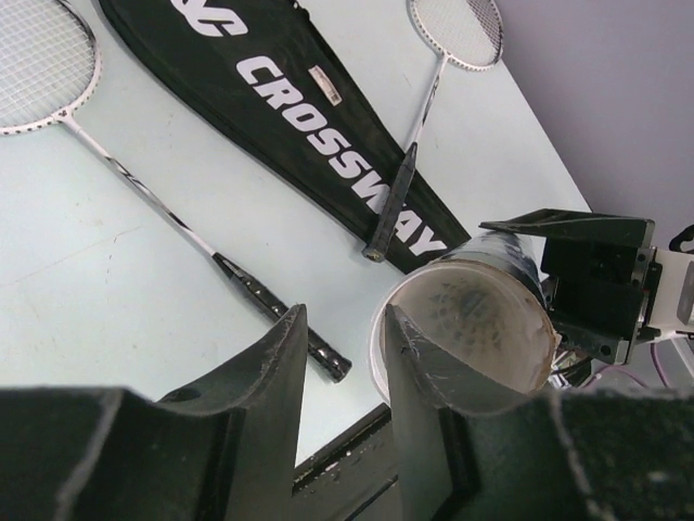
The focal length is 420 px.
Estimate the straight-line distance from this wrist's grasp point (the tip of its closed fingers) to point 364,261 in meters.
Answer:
0.409

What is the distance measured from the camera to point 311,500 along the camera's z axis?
451 mm

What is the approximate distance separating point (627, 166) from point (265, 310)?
67.7cm

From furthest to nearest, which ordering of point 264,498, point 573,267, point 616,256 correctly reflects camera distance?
point 573,267 > point 616,256 > point 264,498

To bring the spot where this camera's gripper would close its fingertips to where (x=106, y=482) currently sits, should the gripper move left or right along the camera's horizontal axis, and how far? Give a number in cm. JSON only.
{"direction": "left", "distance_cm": 1.8}

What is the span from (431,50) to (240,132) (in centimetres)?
38.9

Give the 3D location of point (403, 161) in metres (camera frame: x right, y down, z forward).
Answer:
(0.075, -0.145, 0.598)

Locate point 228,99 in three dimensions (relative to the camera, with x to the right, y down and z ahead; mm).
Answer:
(-154, -206, 529)

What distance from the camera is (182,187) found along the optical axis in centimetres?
48.6

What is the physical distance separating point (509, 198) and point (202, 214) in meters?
0.485

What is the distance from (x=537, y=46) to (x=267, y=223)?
0.616 meters

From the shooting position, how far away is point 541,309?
16.7 centimetres

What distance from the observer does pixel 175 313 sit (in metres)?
0.447

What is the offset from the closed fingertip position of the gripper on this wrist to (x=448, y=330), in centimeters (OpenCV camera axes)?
(4.9, 1.4, 5.4)

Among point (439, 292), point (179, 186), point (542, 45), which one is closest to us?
point (439, 292)

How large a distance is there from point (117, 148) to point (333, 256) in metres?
0.276

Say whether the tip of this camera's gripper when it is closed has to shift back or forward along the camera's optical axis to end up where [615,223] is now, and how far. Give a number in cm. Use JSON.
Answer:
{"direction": "forward", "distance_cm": 17.4}

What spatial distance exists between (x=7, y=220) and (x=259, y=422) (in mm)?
467

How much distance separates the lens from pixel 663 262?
319 millimetres

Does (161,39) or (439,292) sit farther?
(161,39)

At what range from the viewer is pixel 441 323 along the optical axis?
203mm

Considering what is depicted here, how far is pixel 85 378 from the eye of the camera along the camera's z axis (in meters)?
0.399

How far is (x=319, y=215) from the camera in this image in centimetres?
54.8

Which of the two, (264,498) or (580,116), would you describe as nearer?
(264,498)

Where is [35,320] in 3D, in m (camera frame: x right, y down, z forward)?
(-0.297, 0.054, 0.395)

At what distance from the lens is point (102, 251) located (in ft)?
1.426
